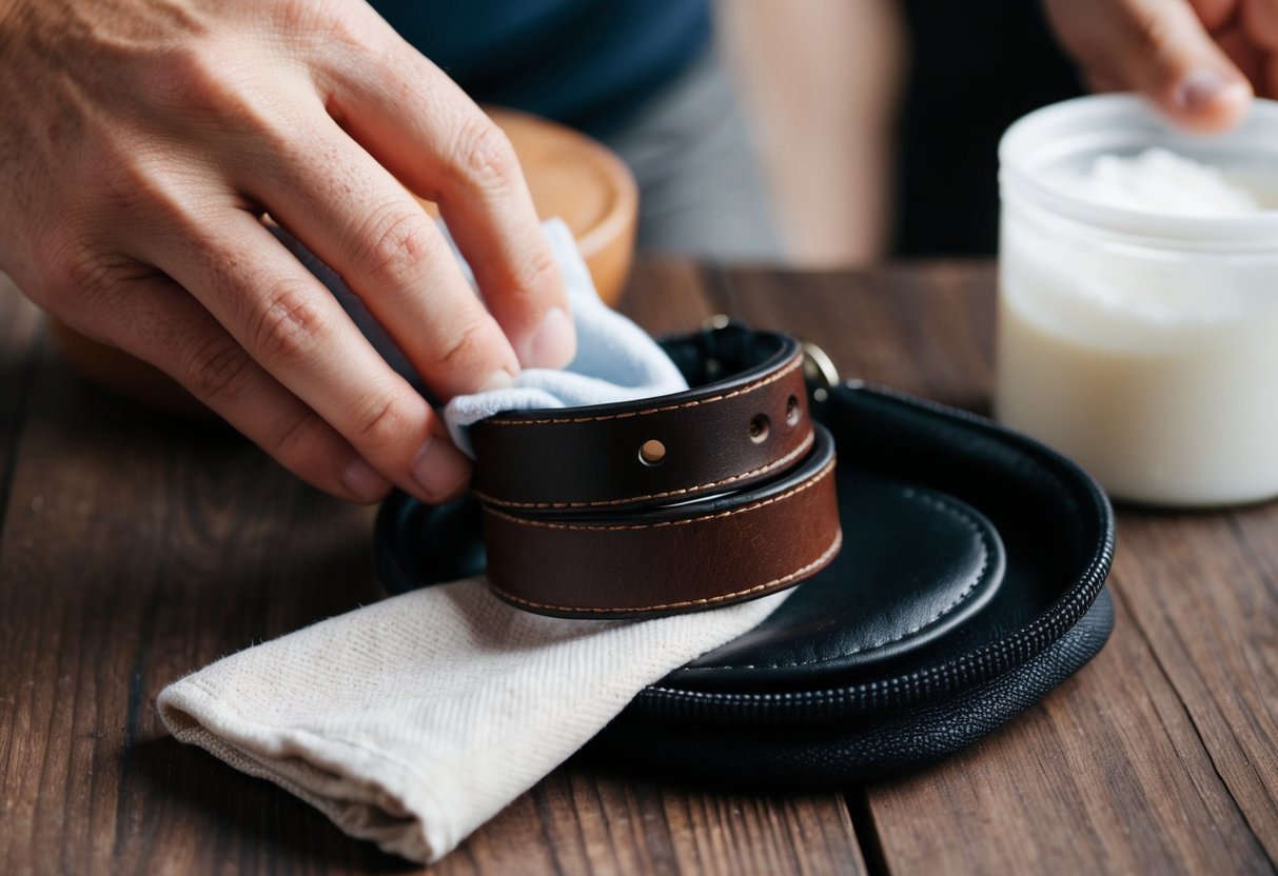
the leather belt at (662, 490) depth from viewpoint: 0.43 metres
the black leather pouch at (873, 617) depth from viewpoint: 0.44 metres
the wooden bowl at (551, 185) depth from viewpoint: 0.61 metres
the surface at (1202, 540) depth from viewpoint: 0.52 metres
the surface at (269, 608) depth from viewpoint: 0.49 metres
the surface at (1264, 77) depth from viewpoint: 0.60 metres
